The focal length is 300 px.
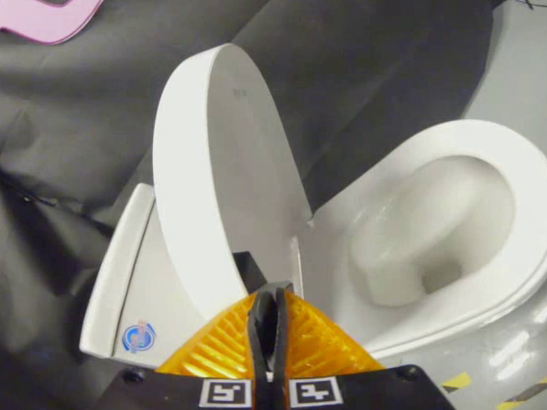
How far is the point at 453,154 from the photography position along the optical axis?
1.148 ft

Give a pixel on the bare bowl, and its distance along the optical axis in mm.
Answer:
(432, 224), 389 mm

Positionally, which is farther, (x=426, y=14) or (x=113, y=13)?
(x=426, y=14)

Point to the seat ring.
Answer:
(529,206)

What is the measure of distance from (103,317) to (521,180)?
1.672 ft

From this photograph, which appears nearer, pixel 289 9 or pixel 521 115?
pixel 289 9

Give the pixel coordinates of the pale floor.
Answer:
[542,69]

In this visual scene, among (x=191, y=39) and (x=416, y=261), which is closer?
(x=416, y=261)

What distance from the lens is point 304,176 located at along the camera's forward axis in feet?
2.430

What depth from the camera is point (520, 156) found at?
0.830ft

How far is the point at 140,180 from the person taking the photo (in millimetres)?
664

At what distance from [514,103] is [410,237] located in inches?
24.64

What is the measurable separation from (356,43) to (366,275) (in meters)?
0.547

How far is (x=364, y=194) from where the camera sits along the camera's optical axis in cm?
43.9

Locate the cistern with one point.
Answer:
(130, 279)

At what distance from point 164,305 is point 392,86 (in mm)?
702

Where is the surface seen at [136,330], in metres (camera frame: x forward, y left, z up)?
(0.307, 0.165, -0.178)

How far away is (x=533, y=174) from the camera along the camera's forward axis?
0.234 m

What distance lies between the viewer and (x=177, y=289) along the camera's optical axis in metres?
0.383

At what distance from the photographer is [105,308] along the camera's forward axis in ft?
0.995

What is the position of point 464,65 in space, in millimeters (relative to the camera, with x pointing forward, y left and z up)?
(632, -541, 438)
